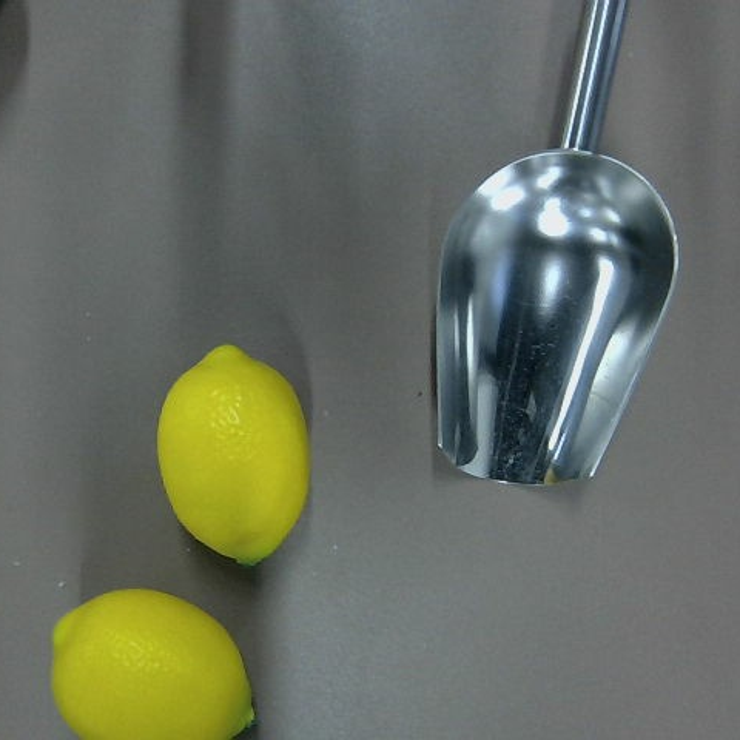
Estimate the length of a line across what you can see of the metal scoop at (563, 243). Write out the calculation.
Actual size: about 9.4 cm
Edge pixels: (465, 206), (674, 285)
Apparent size = sqrt((674 - 465)^2 + (285 - 206)^2) = 223 px
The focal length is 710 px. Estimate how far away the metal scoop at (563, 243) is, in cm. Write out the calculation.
Depth = focal length * actual size / apparent size = 710 * 9.4 / 223 = 29.9 cm
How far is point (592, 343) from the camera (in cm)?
31.2
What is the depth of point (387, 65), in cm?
34.7
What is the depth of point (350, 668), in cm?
34.0
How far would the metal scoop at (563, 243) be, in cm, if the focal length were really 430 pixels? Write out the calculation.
Depth = focal length * actual size / apparent size = 430 * 9.4 / 223 = 18.1 cm
